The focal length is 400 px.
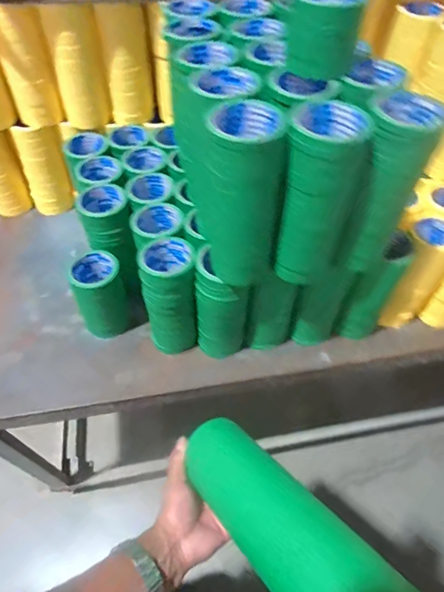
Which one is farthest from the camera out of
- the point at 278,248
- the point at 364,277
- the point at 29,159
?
the point at 29,159

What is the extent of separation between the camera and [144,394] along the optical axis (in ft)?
2.561

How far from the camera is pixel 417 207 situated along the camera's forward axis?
0.805m

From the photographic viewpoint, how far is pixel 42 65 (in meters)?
0.796

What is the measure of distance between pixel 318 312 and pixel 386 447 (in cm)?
90.2

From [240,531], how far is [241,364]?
40.6 centimetres

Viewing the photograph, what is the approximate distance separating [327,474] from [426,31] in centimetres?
130.1

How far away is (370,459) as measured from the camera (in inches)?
55.42

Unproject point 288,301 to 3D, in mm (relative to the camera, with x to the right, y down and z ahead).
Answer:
(120, 11, 726)

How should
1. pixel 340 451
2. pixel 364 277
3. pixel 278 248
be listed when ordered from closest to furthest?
pixel 278 248
pixel 364 277
pixel 340 451

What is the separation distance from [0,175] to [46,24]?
1.296ft

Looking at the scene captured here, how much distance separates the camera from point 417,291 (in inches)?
30.38

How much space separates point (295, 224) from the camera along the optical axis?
55.6 centimetres

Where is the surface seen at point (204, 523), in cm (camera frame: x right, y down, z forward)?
(-2.2, 28.6, 50.2)

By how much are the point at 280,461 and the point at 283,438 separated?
0.598 ft

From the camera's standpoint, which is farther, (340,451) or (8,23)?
(340,451)

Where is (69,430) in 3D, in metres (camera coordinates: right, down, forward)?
(-0.480, 0.424, 1.260)

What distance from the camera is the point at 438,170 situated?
796 millimetres

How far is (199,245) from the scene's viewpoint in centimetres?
67.7

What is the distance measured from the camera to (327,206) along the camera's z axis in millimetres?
532

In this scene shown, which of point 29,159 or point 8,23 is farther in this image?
point 29,159

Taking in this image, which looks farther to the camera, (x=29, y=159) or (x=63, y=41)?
(x=29, y=159)

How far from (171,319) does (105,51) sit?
54.5 cm
